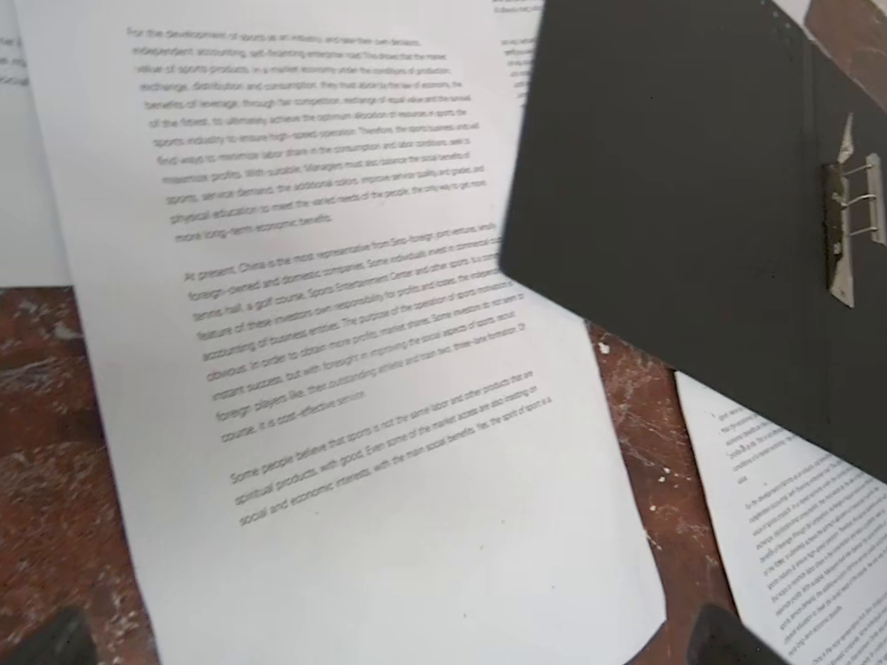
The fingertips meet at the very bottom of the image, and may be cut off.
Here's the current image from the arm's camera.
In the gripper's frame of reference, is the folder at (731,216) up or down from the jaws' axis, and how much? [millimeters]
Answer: 33 down
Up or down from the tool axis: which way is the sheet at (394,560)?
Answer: down
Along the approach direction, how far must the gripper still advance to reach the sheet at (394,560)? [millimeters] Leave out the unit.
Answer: 91
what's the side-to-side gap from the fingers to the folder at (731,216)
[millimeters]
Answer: 212 right
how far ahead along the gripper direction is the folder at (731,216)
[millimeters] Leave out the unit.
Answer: 282
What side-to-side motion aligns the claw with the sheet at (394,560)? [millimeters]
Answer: 4 right
